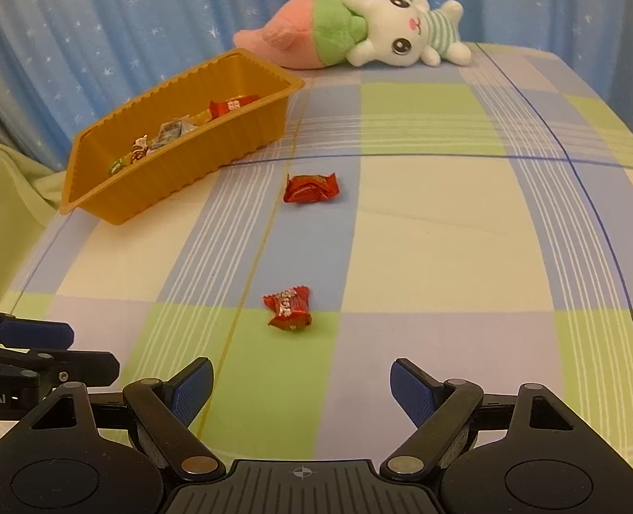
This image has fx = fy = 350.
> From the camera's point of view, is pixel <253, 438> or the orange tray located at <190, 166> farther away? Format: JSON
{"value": "orange tray located at <190, 166>"}
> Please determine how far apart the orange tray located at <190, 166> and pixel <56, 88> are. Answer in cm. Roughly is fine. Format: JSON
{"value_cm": 95}
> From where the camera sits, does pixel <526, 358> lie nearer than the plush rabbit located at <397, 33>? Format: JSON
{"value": true}
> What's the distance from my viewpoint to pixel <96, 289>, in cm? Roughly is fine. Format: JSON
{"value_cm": 28}
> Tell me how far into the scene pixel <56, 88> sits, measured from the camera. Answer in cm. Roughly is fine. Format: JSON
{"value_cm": 79}
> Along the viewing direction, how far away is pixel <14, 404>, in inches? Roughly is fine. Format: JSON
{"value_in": 3}
